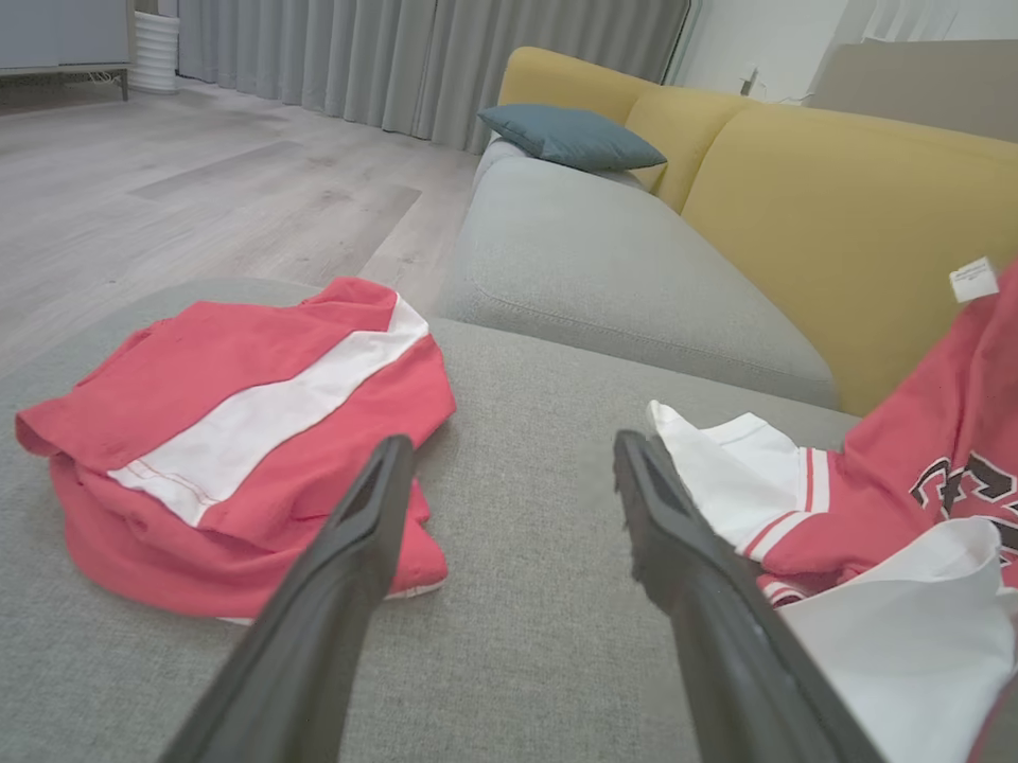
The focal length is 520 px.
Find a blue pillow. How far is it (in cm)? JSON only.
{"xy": [568, 136], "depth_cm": 156.5}
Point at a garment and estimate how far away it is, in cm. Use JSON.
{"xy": [210, 438], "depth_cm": 22.9}
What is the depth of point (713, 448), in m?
0.326
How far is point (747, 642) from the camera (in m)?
0.061
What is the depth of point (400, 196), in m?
2.151
